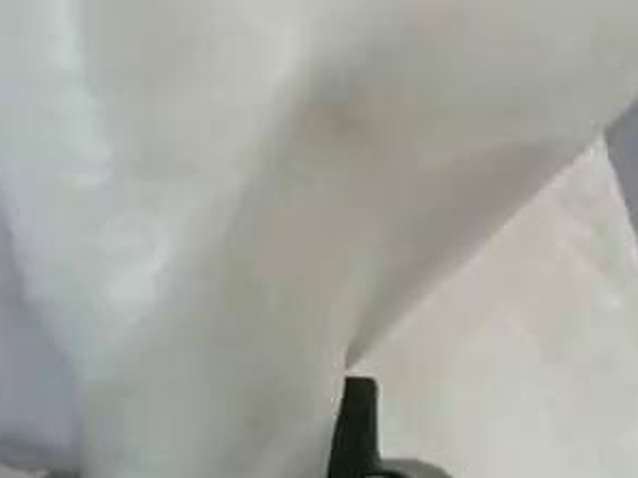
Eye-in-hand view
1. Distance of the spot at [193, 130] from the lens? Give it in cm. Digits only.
12.3
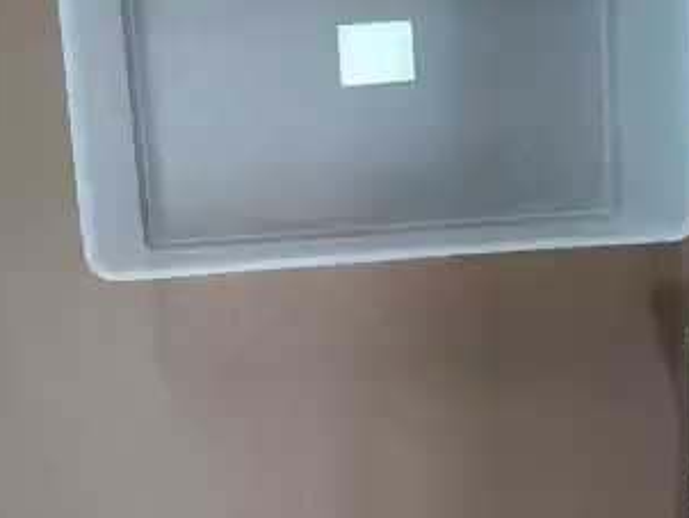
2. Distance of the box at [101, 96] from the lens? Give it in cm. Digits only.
49.7
